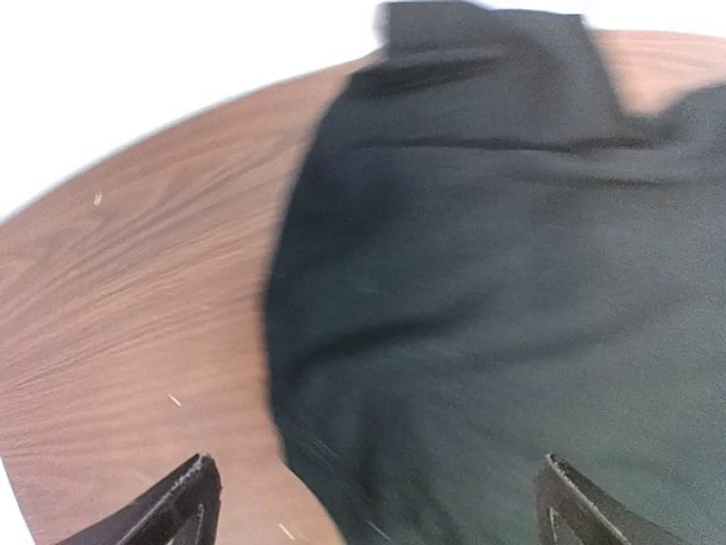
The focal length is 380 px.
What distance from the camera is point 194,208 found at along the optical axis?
0.781 ft

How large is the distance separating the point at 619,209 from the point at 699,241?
9.0cm

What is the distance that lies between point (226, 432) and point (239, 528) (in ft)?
0.239

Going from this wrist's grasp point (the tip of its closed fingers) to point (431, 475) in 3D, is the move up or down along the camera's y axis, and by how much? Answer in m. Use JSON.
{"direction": "down", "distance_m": 0.068}

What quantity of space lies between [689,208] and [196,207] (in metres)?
0.382

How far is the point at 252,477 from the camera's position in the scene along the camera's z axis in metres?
0.219

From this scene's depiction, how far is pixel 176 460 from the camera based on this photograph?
220 mm

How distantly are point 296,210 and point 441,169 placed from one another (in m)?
0.098

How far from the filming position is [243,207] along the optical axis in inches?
9.35

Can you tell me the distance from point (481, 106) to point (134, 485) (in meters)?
0.375

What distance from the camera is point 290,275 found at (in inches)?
9.16

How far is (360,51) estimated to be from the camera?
25.1 cm

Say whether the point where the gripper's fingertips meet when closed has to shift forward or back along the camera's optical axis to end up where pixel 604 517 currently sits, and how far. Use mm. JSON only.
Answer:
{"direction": "back", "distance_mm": 36}

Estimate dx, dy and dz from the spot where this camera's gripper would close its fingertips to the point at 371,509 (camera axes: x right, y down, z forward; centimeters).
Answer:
(-0.2, 9.2, 12.4)

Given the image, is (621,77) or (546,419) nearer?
(546,419)

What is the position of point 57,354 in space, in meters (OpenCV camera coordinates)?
(-0.250, 0.056, 0.229)

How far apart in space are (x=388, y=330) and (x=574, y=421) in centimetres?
14.2

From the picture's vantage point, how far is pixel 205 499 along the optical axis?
0.083m

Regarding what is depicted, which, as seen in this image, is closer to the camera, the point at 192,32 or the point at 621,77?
the point at 192,32

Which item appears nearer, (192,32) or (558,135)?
(192,32)

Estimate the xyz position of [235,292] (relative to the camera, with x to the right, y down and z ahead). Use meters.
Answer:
(-0.087, 0.005, 0.232)

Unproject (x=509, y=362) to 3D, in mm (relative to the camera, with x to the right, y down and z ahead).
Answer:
(87, 49, 226)

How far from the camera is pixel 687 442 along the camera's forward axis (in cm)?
21.8

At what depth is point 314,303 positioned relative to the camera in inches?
9.08

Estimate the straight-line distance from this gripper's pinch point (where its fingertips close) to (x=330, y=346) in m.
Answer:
0.138
